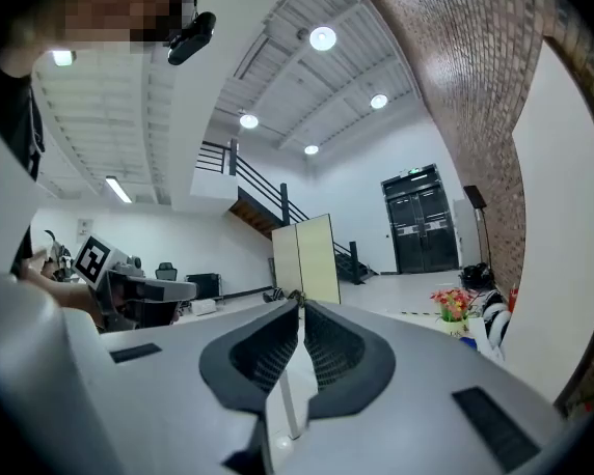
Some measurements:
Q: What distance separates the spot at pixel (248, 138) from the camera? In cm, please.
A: 536.1 cm from the camera.
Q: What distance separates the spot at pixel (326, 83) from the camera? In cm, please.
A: The camera is 351.3 cm from the spot at pixel (326, 83).
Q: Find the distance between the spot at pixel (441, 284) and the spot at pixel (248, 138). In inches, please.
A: Just about 303.5 in.
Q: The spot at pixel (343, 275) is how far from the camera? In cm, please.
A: Looks like 506.7 cm.
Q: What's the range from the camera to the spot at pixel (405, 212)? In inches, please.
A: 178.0 in.
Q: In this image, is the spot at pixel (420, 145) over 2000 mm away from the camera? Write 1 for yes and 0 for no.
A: 1
